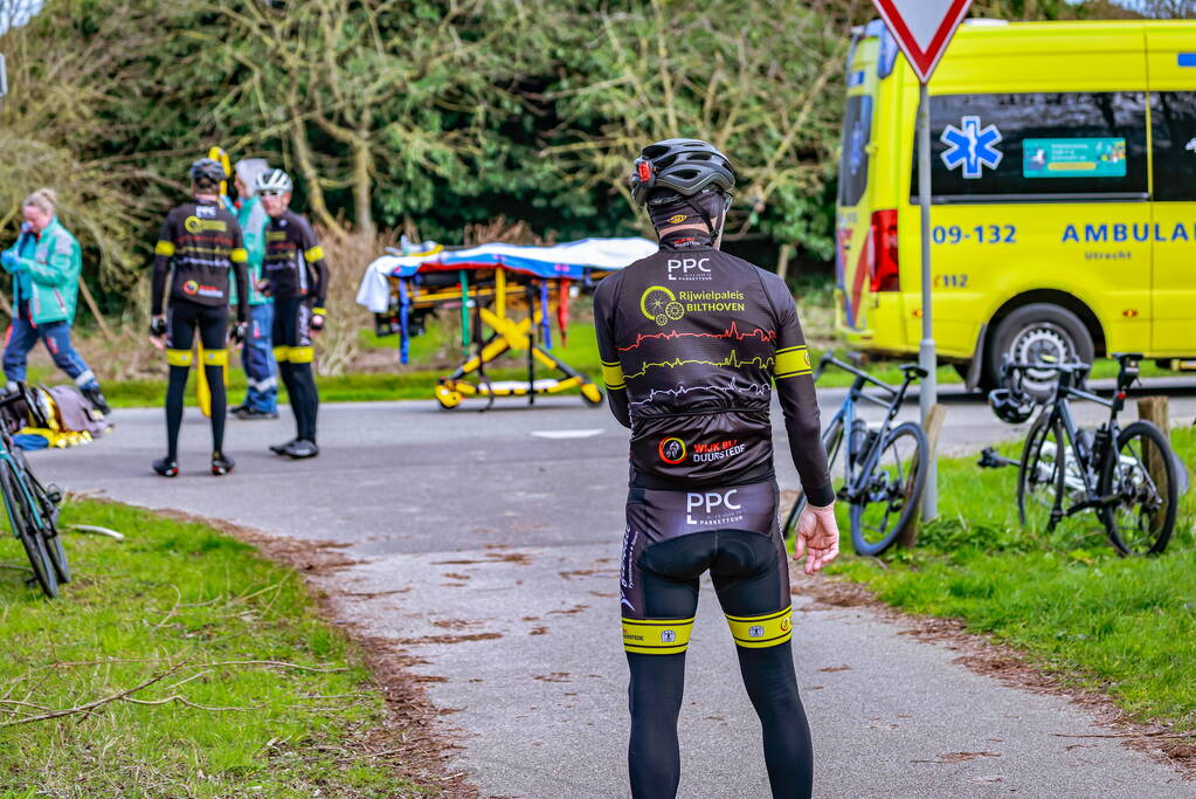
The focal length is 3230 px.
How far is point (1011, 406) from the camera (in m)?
18.281
